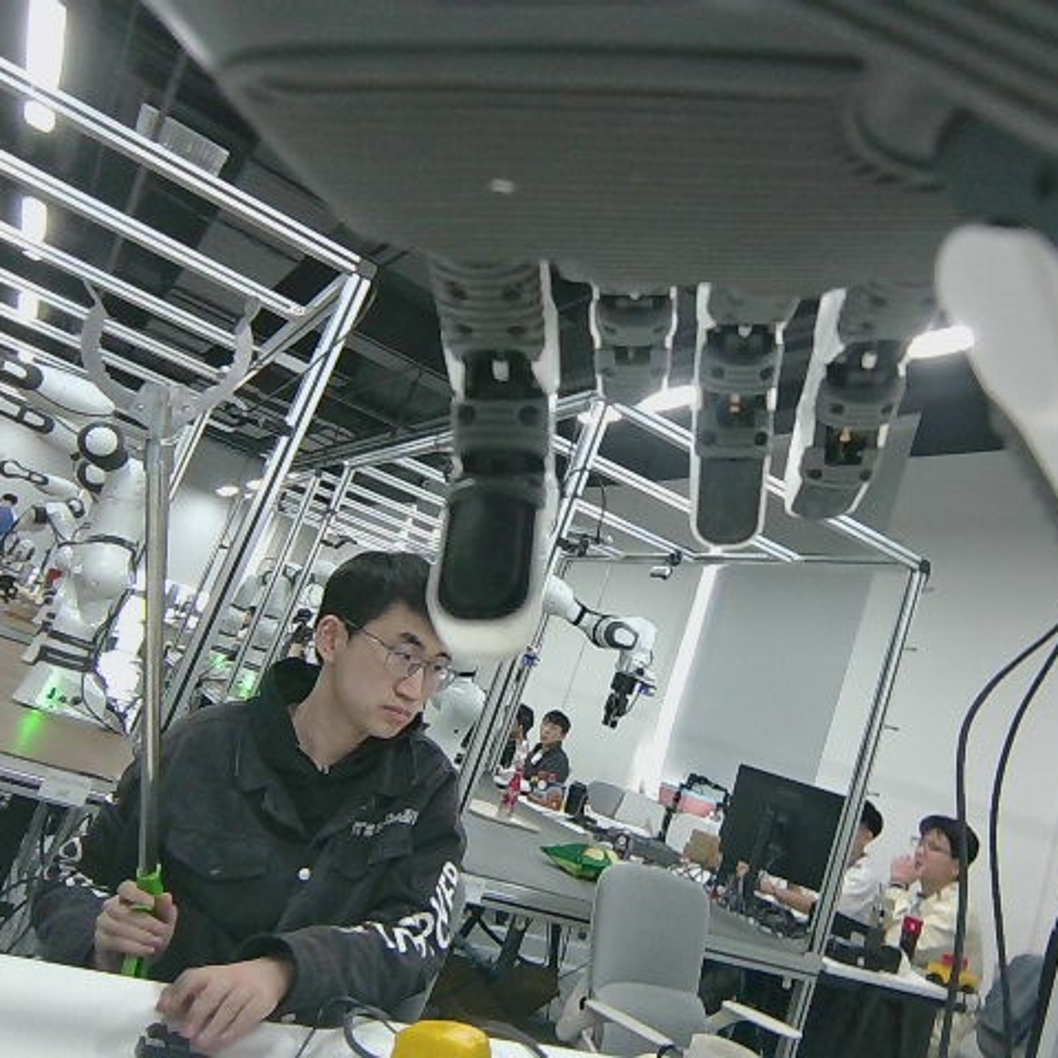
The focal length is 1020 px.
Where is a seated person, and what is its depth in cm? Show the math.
Pixel: (320, 860)
Endpoints: (193, 714), (437, 971)
Size in the image = √((437 - 193)² + (971 - 714)²) = 354 px
True size ≈ 46.1 cm
Depth = focal length · true size / size in the image = 1020 · 46.1 / 354 = 132.8 cm
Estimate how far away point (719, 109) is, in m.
0.078
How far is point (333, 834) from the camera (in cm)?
128.5
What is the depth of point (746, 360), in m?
0.205
